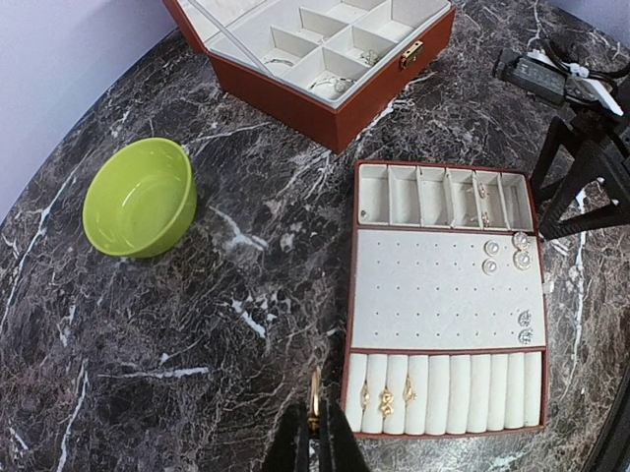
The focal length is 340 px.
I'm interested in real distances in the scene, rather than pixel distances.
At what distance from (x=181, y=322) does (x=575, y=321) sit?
13.25 inches

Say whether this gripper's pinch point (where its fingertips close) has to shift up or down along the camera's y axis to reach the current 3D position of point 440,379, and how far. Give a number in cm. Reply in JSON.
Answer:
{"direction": "down", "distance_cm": 4.2}

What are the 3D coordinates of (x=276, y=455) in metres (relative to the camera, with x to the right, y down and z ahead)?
(-0.007, 0.049, 0.064)

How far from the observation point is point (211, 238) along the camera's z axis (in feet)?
0.952

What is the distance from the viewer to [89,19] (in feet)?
1.110

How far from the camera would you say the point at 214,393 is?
0.239 meters

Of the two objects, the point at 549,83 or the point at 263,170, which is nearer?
the point at 549,83

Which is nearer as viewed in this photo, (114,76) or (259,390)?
(259,390)

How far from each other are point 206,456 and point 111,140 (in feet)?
1.193

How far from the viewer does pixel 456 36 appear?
0.357 meters

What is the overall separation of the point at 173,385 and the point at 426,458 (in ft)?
0.676

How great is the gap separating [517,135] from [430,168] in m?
0.128

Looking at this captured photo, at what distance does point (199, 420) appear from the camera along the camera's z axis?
0.232 metres

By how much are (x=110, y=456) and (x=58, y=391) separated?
0.088 m

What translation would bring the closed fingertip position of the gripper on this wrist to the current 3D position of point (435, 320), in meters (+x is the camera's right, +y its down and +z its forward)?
(0.087, 0.003, 0.126)

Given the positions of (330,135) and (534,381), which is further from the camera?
(330,135)

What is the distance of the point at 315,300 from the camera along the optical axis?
25.8 cm

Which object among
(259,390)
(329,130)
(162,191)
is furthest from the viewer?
(162,191)

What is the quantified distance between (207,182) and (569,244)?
34.7 centimetres

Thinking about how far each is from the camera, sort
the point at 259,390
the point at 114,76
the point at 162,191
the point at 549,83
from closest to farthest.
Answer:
1. the point at 549,83
2. the point at 259,390
3. the point at 162,191
4. the point at 114,76

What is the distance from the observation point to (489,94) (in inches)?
12.37

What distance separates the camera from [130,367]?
0.254m

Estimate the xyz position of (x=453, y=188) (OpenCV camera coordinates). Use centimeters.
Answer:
(12.3, -4.1, 26.3)

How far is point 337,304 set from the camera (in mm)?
255

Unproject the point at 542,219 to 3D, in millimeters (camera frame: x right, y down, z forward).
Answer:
(172, -13, 205)

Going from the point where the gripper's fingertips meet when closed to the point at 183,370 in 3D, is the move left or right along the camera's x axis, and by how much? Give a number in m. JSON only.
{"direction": "left", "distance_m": 0.103}

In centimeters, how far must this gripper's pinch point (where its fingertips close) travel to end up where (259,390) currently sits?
16.2
